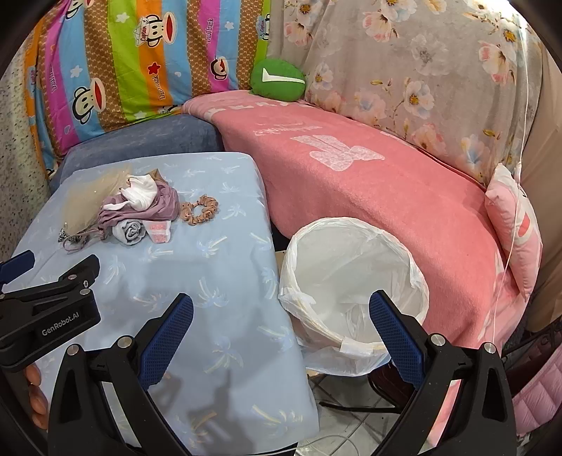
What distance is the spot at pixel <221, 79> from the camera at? 98.4 centimeters
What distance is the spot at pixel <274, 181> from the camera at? 60.0 centimeters
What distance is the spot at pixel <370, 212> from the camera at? 41.6 centimeters
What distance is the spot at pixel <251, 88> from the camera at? 116.5 centimeters
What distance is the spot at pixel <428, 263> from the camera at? 33.8 centimeters
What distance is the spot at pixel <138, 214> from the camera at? 29.2 centimeters
